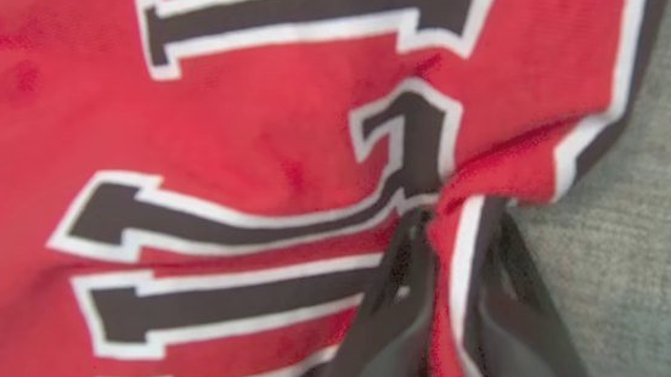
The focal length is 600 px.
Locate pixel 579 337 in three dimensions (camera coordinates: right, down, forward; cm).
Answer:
(3.7, 2.3, 8.8)

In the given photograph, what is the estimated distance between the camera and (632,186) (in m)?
0.086

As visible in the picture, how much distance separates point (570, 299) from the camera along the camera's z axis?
0.292 ft

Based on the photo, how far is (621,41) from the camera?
0.077 m

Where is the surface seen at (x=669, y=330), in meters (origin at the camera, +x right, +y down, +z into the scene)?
(0.049, 0.021, 0.082)

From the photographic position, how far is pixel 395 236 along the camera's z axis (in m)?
0.091

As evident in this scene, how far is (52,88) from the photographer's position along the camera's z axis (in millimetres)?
116

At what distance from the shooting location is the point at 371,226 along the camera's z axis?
98 mm

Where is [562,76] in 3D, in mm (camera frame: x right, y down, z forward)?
(32, -16, 81)

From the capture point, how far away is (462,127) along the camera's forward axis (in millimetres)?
87

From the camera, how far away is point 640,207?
0.281 feet

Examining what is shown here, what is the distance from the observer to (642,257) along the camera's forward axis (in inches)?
3.34
